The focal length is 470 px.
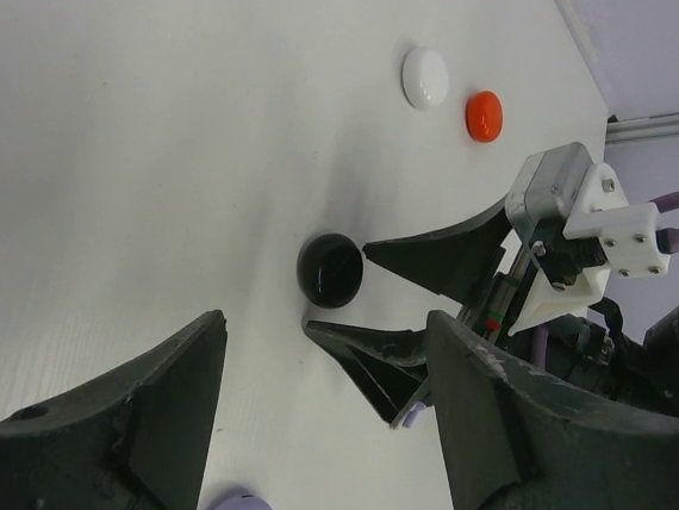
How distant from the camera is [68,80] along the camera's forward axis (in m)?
0.194

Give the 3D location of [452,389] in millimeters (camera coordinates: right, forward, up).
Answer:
(28, 116, -34)

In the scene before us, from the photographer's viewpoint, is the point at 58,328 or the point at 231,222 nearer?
the point at 58,328

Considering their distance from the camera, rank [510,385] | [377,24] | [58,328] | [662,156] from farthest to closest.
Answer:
[662,156] → [377,24] → [58,328] → [510,385]

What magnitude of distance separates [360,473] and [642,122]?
0.838 meters

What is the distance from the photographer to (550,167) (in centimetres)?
18.7

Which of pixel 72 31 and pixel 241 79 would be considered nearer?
pixel 72 31

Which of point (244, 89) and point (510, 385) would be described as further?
point (244, 89)

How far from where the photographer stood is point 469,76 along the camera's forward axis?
1.486 ft

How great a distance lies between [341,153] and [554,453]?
275 mm

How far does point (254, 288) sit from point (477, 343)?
17.8cm

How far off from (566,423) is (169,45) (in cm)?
23.6

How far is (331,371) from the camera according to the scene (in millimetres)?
322

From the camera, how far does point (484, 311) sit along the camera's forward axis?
0.215 meters

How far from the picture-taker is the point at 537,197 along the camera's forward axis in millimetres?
177

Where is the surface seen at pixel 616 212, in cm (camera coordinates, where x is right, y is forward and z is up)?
(9.5, 16.1, 1.5)

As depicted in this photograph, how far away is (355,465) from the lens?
1.132 ft

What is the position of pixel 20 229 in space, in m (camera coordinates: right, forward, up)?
(-0.129, 0.183, 0.010)

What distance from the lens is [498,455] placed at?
87mm

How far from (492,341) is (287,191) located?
5.85 inches

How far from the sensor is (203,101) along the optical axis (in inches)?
9.53

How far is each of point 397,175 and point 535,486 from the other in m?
0.314

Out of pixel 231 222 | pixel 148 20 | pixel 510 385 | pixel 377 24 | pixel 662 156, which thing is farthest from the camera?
pixel 662 156
